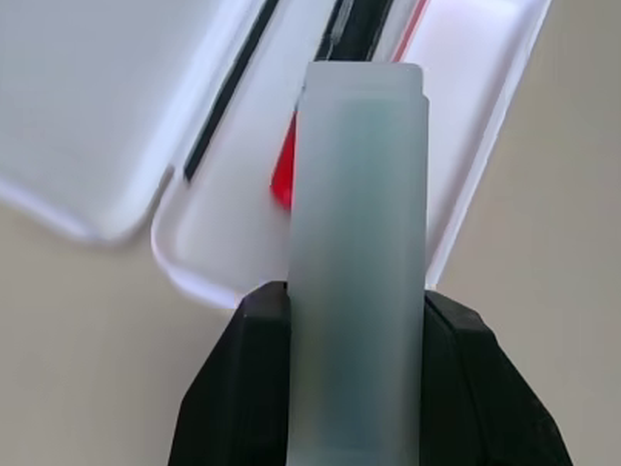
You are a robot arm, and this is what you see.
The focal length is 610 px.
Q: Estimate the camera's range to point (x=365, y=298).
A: 10.6 cm
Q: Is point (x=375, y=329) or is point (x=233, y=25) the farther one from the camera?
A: point (x=233, y=25)
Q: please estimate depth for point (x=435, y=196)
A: 19.3 cm
